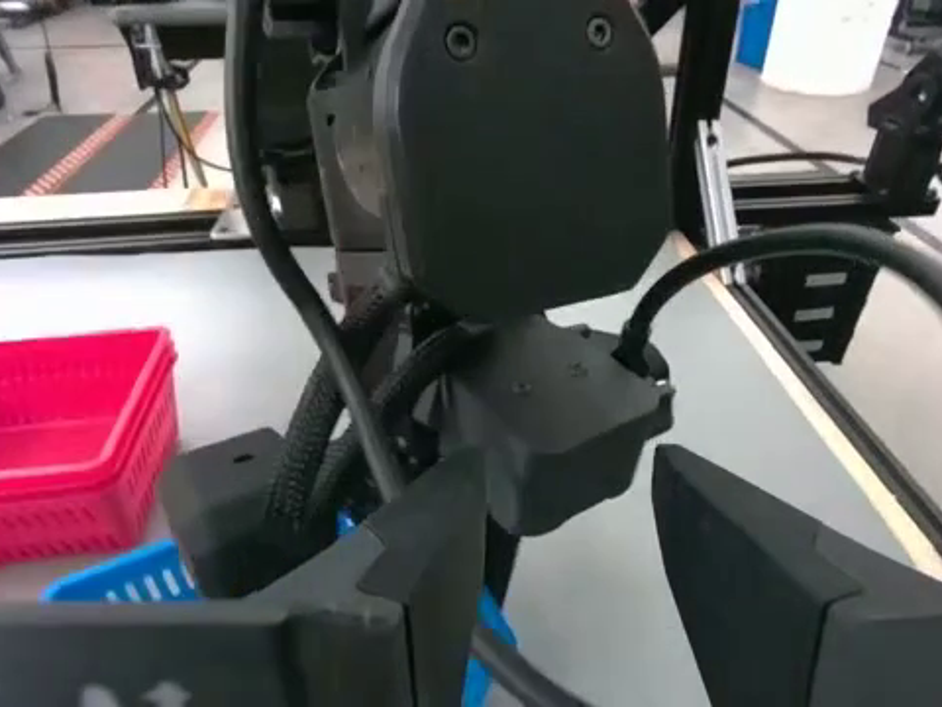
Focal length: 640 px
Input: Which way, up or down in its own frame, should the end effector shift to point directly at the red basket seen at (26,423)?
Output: Shift down.
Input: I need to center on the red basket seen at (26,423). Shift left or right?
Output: left
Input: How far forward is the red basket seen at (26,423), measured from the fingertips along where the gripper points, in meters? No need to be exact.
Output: 0.26 m from the fingertips.
